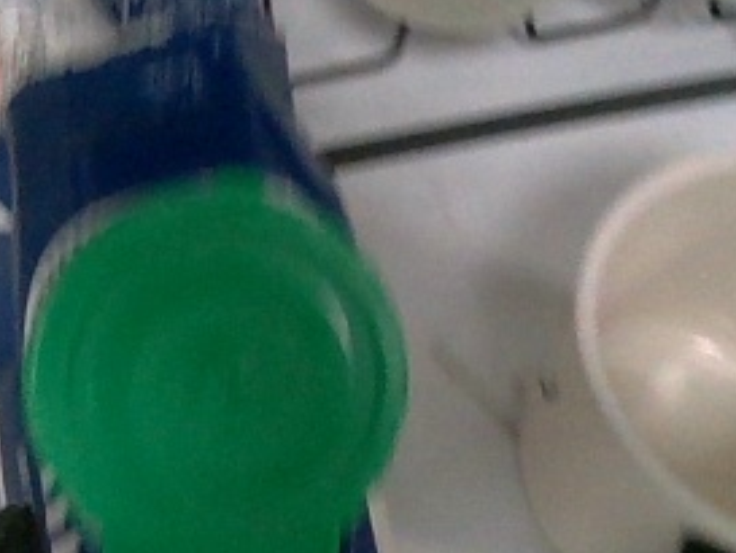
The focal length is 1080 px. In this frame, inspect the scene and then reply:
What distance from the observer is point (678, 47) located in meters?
0.362

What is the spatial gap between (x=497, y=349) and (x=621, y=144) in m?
0.087

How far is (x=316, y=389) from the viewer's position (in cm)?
8.1

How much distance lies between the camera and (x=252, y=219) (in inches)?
3.19

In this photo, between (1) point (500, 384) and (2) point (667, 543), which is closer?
(2) point (667, 543)

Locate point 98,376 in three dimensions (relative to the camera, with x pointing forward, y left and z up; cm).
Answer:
(7.9, 2.0, -0.7)

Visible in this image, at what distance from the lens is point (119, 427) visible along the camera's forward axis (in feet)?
0.257

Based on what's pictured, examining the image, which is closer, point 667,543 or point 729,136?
point 667,543

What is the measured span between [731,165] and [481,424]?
102mm

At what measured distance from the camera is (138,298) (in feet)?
0.261

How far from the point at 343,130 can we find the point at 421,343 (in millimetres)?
75

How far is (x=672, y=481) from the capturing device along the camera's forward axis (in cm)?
20.1

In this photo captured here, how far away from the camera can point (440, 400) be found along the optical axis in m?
0.301

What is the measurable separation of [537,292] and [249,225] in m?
0.246

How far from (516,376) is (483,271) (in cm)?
3.5

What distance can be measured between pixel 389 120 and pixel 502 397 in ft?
0.318

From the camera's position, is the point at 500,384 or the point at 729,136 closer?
the point at 500,384

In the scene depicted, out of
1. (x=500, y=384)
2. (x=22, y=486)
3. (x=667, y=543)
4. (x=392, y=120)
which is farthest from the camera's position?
(x=392, y=120)

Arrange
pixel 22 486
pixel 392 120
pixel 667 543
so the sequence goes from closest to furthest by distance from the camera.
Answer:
1. pixel 22 486
2. pixel 667 543
3. pixel 392 120

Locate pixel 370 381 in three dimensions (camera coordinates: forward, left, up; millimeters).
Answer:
(83, 0, -8)

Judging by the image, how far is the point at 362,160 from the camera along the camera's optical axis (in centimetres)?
33.6

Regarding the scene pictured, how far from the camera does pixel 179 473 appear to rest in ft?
0.257

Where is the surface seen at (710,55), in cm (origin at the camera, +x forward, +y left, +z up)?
(36.3, -11.4, 7.4)
